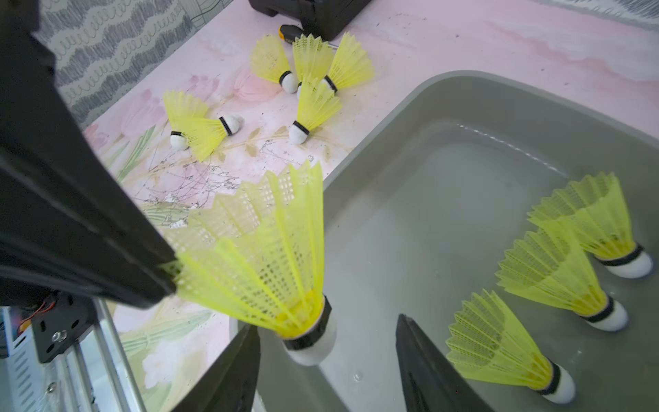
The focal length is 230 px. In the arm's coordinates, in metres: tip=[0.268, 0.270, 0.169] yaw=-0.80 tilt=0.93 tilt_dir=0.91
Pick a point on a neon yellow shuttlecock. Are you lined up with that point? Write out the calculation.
Neon yellow shuttlecock: pixel (499, 356)
Where the gripper would land if lowered straight down: (327, 333)
Gap right in the picture ≈ 0.103 m
Gap up in the picture ≈ -0.015 m
Picture right, in the arm's axes = (cos(yaw), sin(yaw)) = (cos(-0.80), sin(-0.80)) = (0.697, -0.717)
Picture up, in the arm's axes = (-sin(yaw), cos(yaw)) = (0.717, 0.697)
Move = gap right × picture right + gap up × picture up = 0.103 × (0.697, -0.717) + (-0.015) × (0.717, 0.697) = (0.061, -0.084) m
Goal = tip + move = (0.268, 0.270) + (0.061, -0.084) = (0.329, 0.186) m
Distance to move = √(0.061² + (-0.084)²) = 0.104 m
Lined up (within 0.02 m)? 0.104 ≥ 0.02, so no
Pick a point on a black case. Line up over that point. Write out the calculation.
Black case: pixel (323, 16)
Where the gripper would land if lowered straight down: (327, 333)
Gap right in the picture ≈ -0.027 m
Gap up in the picture ≈ 0.406 m
Picture right, in the arm's axes = (cos(yaw), sin(yaw)) = (cos(-0.80), sin(-0.80)) = (0.697, -0.717)
Picture up, in the arm's axes = (-sin(yaw), cos(yaw)) = (0.717, 0.697)
Move = gap right × picture right + gap up × picture up = -0.027 × (0.697, -0.717) + 0.406 × (0.717, 0.697) = (0.272, 0.302) m
Goal = tip + move = (0.268, 0.270) + (0.272, 0.302) = (0.540, 0.572) m
Distance to move = √(0.272² + 0.302²) = 0.406 m
Lined up to begin with (within 0.02 m)? 0.406 ≥ 0.02, so no
